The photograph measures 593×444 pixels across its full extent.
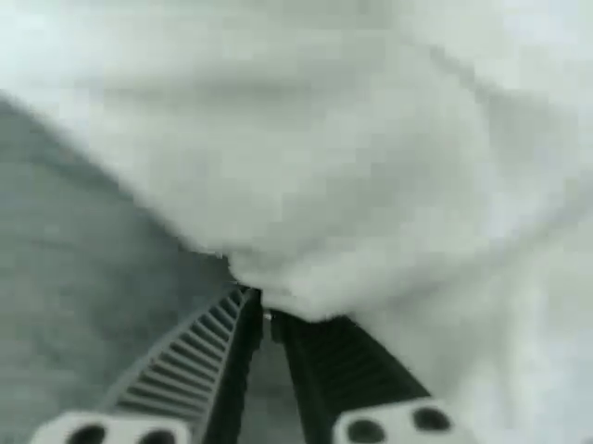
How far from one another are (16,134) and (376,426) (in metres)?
0.12

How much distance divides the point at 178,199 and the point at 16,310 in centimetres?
5.9

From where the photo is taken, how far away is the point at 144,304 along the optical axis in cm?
13.3

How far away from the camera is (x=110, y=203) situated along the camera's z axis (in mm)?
134

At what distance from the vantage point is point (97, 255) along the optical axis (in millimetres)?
128

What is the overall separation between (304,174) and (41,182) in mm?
79

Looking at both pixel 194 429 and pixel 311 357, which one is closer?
pixel 194 429

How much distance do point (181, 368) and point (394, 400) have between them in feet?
0.17

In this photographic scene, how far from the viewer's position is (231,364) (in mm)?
107

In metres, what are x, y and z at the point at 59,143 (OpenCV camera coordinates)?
(-0.073, -0.025, 0.131)

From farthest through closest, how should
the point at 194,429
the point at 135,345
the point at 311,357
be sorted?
the point at 135,345
the point at 311,357
the point at 194,429

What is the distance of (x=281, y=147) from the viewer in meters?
0.14

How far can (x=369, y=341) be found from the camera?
0.383ft

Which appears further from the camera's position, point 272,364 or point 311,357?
point 272,364

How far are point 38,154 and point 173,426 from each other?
9.0 cm

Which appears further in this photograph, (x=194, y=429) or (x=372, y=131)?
(x=372, y=131)

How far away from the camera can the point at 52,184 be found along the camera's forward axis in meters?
0.12

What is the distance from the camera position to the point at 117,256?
0.13 meters

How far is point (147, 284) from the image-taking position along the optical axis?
0.13 metres

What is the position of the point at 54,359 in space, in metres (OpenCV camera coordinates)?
(-0.077, 0.044, 0.134)

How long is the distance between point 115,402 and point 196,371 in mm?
19

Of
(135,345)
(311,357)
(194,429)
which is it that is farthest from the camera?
(135,345)

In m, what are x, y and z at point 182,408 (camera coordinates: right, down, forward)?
(-0.024, 0.040, 0.091)
